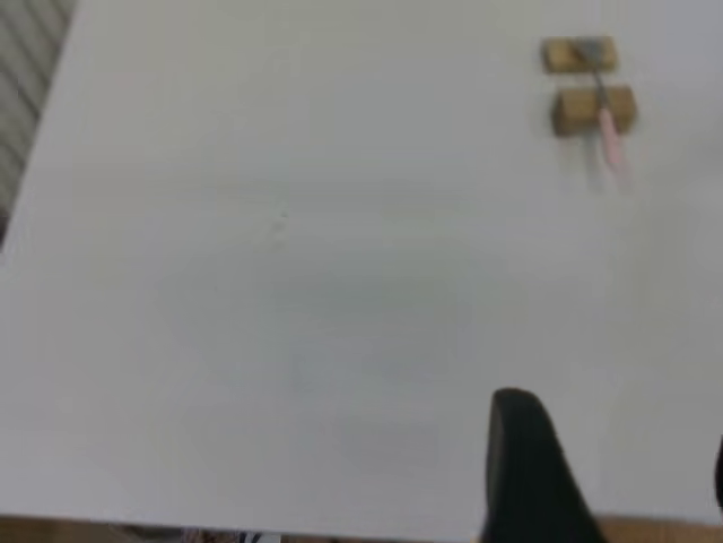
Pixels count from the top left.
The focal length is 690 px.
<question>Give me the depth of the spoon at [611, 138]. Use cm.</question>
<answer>Around 55.2 centimetres.</answer>
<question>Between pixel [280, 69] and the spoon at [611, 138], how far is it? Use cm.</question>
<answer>29.0 centimetres</answer>
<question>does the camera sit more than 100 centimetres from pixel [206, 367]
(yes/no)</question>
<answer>no</answer>
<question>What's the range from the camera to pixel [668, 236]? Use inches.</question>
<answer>21.4 inches from the camera.</answer>
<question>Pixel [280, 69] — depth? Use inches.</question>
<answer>24.4 inches from the camera.</answer>
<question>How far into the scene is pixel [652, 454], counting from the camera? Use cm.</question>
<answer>About 47.0 centimetres from the camera.</answer>
